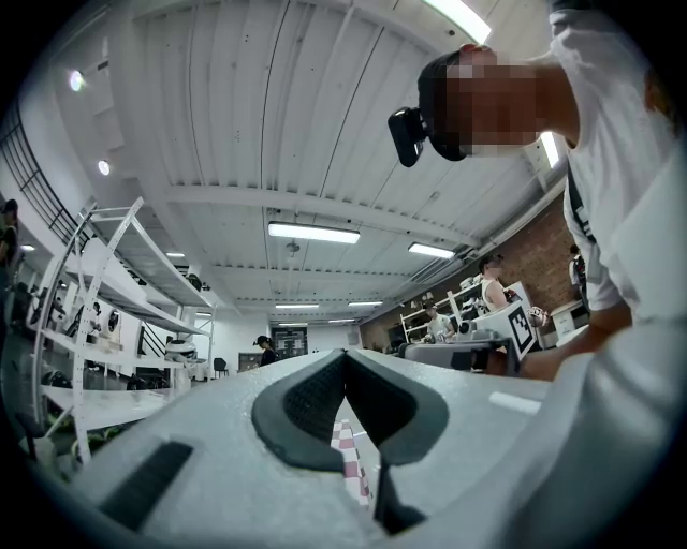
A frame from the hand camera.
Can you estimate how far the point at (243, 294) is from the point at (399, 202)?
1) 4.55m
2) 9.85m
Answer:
1
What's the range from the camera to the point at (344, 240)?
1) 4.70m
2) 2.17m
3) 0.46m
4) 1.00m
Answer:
2
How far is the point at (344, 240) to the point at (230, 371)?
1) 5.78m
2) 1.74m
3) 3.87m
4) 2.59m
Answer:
1
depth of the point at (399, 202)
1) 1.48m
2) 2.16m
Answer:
2
